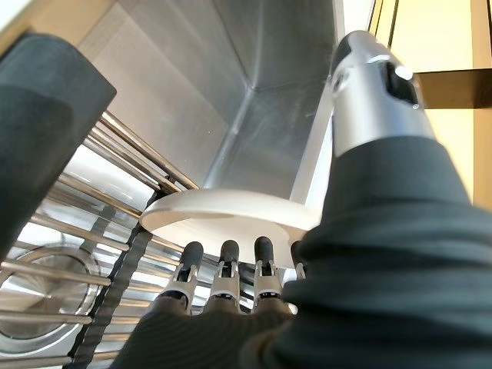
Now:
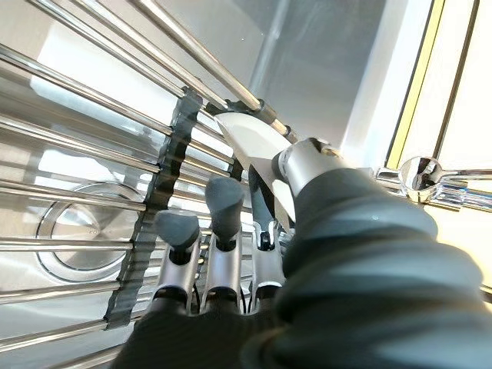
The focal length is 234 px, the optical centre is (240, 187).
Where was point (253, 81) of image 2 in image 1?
[214, 165]
